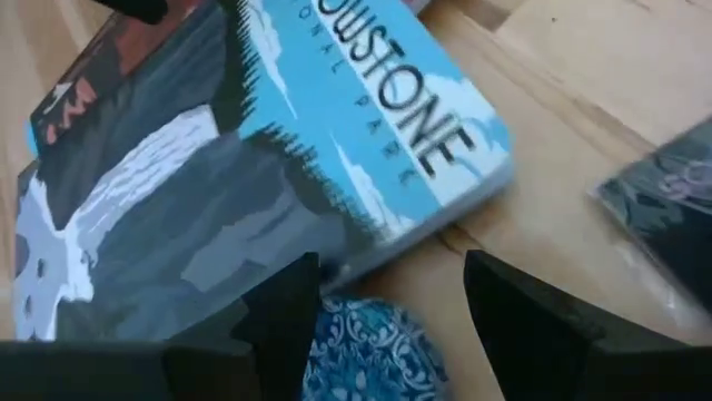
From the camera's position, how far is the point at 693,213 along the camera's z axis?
0.338ft

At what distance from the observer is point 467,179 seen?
104 millimetres

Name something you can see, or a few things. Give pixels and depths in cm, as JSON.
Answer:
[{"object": "blue patterned bowl", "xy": [362, 351], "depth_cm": 9.9}]

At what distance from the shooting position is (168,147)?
0.159 metres

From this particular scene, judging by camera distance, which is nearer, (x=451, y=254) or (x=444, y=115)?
(x=444, y=115)

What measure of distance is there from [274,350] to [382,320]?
0.042 m

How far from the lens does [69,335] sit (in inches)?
6.43

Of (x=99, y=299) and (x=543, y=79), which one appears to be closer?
(x=543, y=79)

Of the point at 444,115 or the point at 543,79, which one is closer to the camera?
the point at 444,115

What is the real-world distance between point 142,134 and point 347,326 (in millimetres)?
137

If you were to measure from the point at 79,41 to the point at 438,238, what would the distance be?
0.313m

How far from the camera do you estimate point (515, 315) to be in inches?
3.08

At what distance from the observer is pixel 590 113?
0.407 ft

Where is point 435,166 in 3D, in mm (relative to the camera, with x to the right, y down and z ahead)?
(23, -11, 108)

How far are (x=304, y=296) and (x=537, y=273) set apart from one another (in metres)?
0.081

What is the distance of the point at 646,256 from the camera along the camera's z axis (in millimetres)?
109

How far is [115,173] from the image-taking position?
6.78 inches

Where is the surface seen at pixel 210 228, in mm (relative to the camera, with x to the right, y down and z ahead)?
(-56, 10, 138)
